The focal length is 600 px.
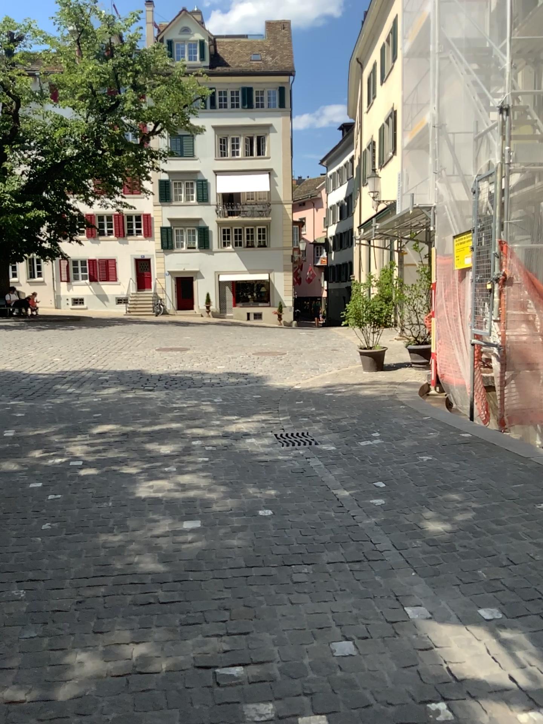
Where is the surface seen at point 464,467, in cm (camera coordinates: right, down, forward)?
(148, 82, 464)

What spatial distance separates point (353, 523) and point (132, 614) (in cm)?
154

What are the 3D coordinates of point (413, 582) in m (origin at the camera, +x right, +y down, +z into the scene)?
(0.68, 1.09, 2.93)

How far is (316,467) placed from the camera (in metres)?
4.85

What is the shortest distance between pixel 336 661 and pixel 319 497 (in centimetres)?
188

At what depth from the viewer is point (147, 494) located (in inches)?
164

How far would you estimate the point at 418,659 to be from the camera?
7.59 feet

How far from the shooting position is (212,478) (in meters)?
4.55

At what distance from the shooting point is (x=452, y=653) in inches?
92.7

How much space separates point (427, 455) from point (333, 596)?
2.41 metres

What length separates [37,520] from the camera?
12.1ft

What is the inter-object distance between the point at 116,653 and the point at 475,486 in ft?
9.10

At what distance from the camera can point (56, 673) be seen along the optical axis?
2.22m

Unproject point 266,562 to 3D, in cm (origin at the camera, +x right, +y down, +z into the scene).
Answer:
(-4, 106, 314)

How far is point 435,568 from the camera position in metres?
3.07

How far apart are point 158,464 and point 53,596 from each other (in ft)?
6.94

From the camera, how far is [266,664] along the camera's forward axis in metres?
2.28
